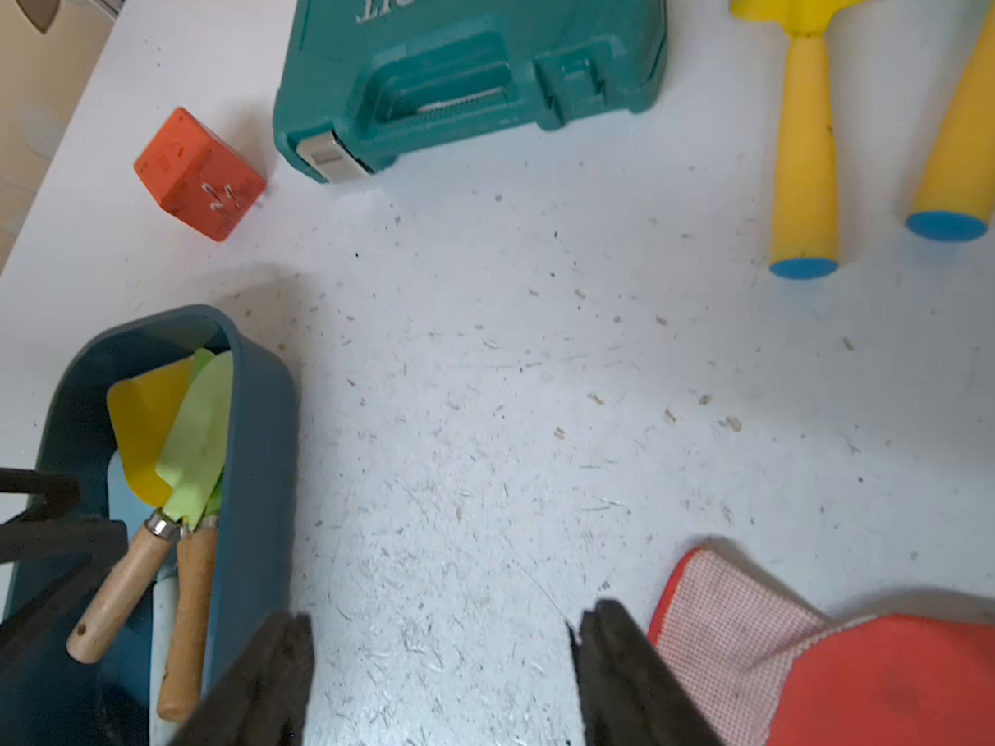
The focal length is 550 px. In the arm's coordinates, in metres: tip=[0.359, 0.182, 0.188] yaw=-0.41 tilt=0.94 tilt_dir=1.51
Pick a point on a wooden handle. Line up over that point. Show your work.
Wooden handle: at (103, 616)
Where the gripper would land: (605, 601)
Gap right in the image ≈ -0.270 m
Gap up in the image ≈ -0.011 m
Image right, in the arm's axes = (cos(yaw), sin(yaw)) = (cos(-0.41), sin(-0.41)) = (0.917, -0.399)
Image up, in the arm's axes = (-sin(yaw), cos(yaw)) = (0.399, 0.917)
Move = gap right × image right + gap up × image up = -0.270 × (0.917, -0.399) + (-0.011) × (0.399, 0.917) = (-0.252, 0.098) m
Target = tip + move = (0.359, 0.182) + (-0.252, 0.098) = (0.107, 0.280) m
Distance to move = √((-0.252)² + 0.098²) = 0.270 m
Lined up before the move (within 0.02 m)? 0.270 ≥ 0.02, so no
